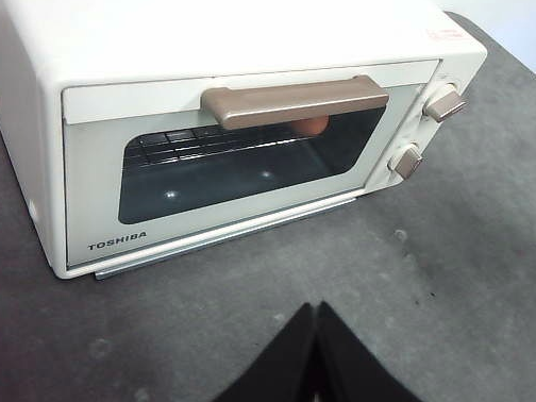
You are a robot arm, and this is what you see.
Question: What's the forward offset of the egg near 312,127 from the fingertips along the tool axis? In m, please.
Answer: ~0.300 metres

